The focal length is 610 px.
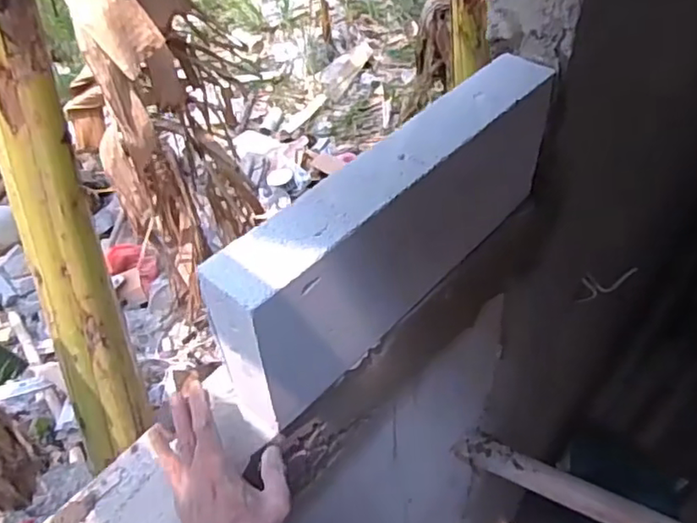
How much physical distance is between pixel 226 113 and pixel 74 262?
2.570 feet

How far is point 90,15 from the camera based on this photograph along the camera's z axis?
3.935 feet

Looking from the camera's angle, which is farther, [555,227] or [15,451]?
[15,451]

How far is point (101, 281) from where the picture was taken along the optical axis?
1.95 meters

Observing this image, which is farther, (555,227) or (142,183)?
(142,183)

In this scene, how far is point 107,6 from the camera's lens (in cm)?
119.9

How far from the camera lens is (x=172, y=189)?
2.06 metres

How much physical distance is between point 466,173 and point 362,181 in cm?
13.8

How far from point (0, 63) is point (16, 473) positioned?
5.354ft

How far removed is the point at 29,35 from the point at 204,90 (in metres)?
0.66

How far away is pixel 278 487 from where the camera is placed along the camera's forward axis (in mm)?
552

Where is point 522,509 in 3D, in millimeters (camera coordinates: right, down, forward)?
(759, 1084, 2659)

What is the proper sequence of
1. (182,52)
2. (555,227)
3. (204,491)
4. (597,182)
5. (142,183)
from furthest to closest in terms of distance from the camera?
(597,182)
(182,52)
(142,183)
(555,227)
(204,491)

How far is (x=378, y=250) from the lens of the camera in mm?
616

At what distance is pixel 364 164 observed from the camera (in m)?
0.63

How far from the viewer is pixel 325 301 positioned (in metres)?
0.58

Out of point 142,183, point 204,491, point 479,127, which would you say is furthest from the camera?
point 142,183

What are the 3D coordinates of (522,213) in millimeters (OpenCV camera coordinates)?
(255, -70, 892)

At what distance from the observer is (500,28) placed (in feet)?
2.53

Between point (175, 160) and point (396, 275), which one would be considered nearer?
point (396, 275)

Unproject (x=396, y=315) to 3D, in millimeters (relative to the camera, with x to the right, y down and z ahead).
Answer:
(56, 63, 715)

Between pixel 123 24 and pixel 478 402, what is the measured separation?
41.29 inches

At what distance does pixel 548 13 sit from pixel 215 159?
168.5 centimetres
